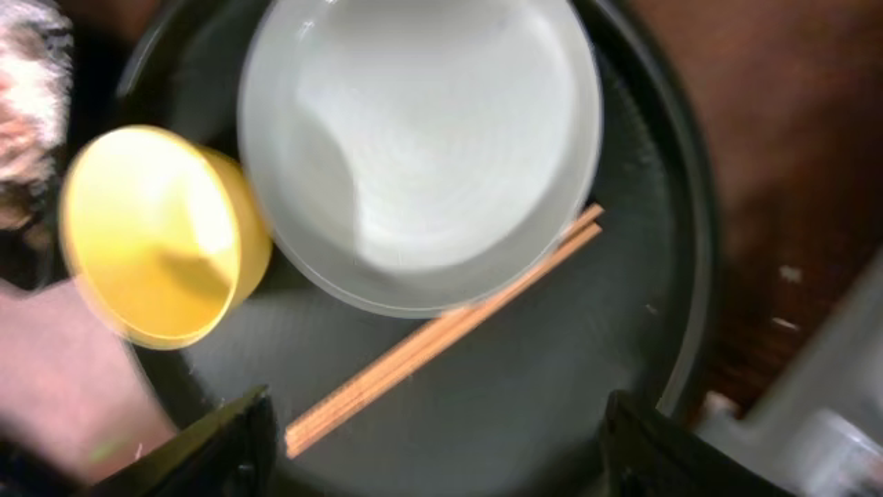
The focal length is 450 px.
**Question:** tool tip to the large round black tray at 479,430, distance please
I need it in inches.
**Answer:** The gap from the gripper tips to the large round black tray at 479,430 is around 7.4 inches.

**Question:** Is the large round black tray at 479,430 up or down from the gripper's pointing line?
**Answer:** In the gripper's frame, pointing straight at the large round black tray at 479,430 requires the gripper to move down.

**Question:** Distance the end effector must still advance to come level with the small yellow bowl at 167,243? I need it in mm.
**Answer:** Projected onto the approach axis, the distance from the fingertips to the small yellow bowl at 167,243 comes to 202 millimeters.

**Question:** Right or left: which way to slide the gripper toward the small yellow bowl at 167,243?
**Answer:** To grasp the small yellow bowl at 167,243, the jaws have to slide left.

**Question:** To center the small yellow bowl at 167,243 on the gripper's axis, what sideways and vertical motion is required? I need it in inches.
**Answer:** In the end effector's frame, pointing the fingers straight at the small yellow bowl at 167,243 calls for a shift of 7.2 inches left and 2.0 inches down.

